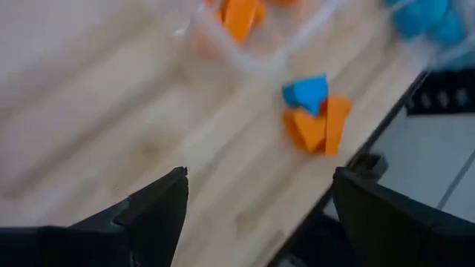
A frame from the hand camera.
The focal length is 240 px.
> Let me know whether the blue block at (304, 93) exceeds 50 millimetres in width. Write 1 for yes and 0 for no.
1
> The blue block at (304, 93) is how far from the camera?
0.356 metres
